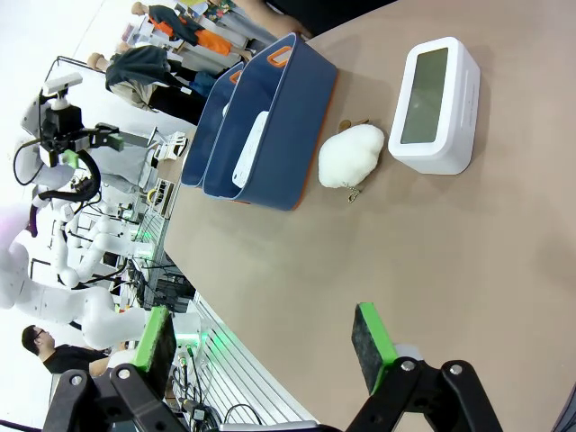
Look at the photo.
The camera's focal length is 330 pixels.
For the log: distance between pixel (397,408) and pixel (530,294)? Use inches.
Approximately 7.9 inches
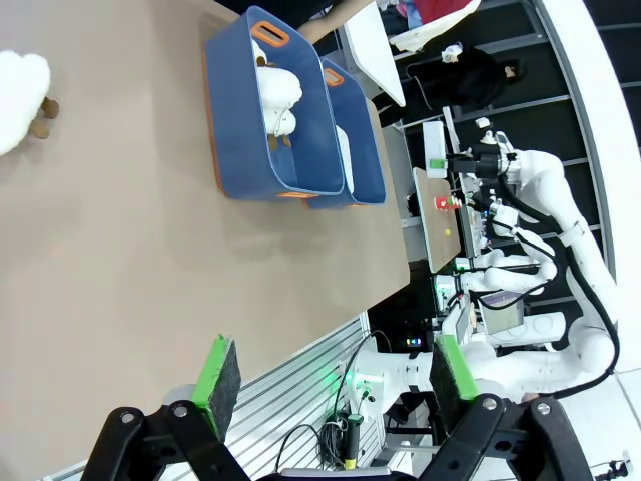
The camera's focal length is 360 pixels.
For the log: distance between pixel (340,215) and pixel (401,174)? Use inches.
Approximately 160.6 inches
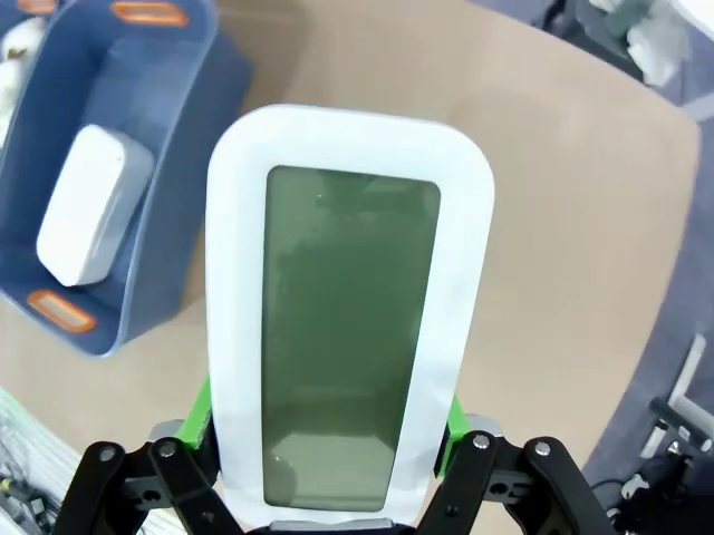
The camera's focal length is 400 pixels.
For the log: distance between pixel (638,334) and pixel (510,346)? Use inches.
Approximately 4.9 inches
